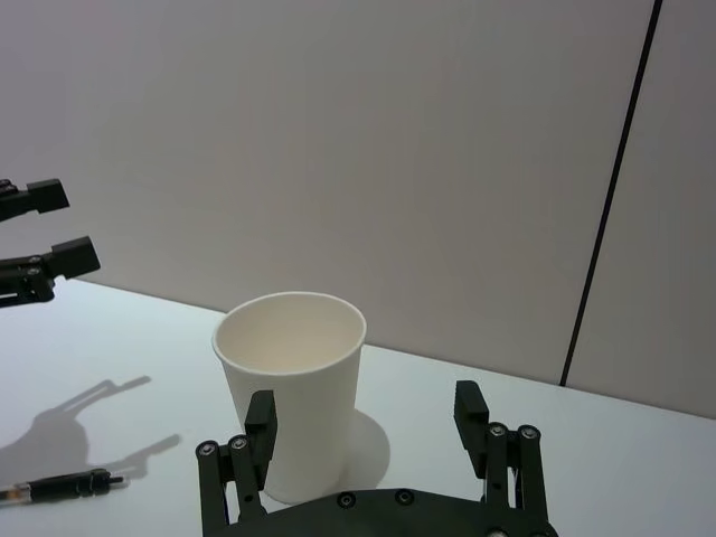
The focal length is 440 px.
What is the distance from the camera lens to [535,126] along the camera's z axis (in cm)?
31.0

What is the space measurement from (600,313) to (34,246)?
0.662 meters

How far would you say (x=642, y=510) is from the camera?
0.294m

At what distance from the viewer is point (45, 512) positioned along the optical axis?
0.305 m

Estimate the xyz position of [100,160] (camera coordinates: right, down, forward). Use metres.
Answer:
(-0.274, -0.116, 0.469)

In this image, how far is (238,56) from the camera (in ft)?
1.198

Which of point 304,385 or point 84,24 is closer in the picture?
point 304,385

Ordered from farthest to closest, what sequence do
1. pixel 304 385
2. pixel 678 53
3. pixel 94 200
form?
1. pixel 94 200
2. pixel 678 53
3. pixel 304 385

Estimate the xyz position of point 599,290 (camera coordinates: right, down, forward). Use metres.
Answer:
(0.194, 0.017, 0.348)

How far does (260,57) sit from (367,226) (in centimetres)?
16.6

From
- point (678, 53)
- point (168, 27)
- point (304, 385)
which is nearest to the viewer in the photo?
point (304, 385)

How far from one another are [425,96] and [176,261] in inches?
13.03

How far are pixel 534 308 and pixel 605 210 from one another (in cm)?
9.9

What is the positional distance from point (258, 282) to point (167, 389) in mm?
138

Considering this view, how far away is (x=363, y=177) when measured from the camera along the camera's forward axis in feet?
1.231

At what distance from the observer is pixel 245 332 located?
292 millimetres

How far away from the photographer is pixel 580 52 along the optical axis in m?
0.281

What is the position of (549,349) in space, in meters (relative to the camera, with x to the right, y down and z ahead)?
(0.172, 0.071, 0.387)

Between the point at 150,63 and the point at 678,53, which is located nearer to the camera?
the point at 678,53

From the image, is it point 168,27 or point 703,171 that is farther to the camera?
point 168,27

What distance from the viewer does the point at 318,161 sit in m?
0.384

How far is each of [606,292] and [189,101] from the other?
394mm

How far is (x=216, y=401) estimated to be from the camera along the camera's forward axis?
38.8 cm
